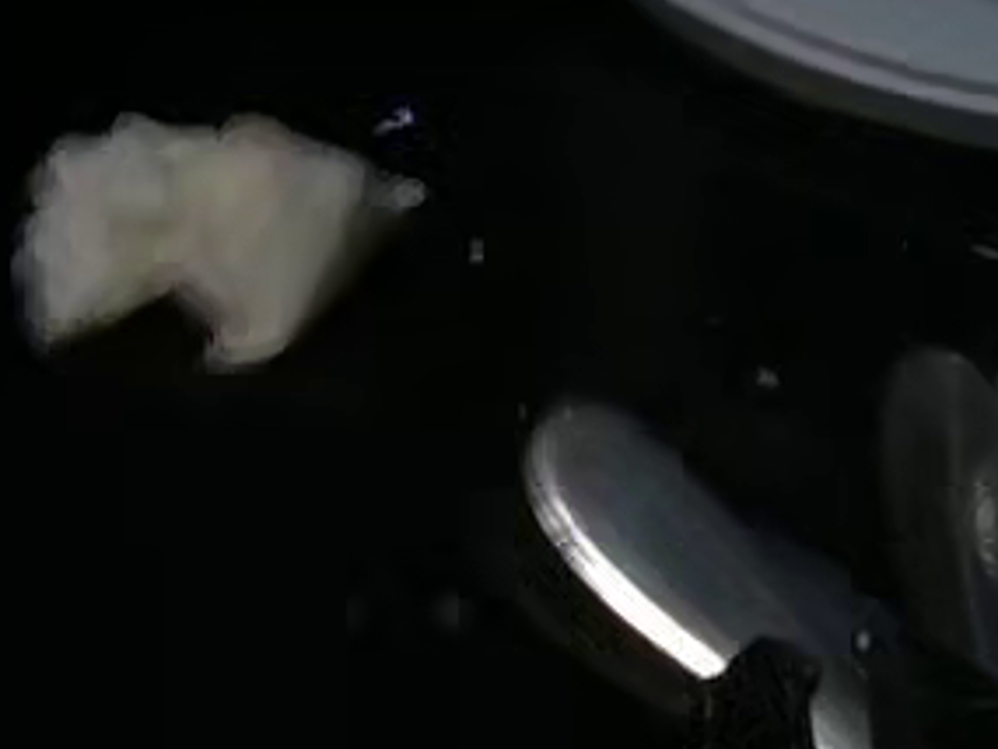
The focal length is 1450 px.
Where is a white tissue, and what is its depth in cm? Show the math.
Pixel: (243, 222)
Opposite edges: (32, 217), (362, 258)
Span in the image = sqrt((362 - 32)^2 + (258 - 217)^2) = 333 px
True span: about 6.2 cm
Distance = focal length * true span / span in the image = 1450 * 6.2 / 333 = 27.0 cm
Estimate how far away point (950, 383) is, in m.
0.19
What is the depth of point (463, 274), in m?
0.27
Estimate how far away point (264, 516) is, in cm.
23.3
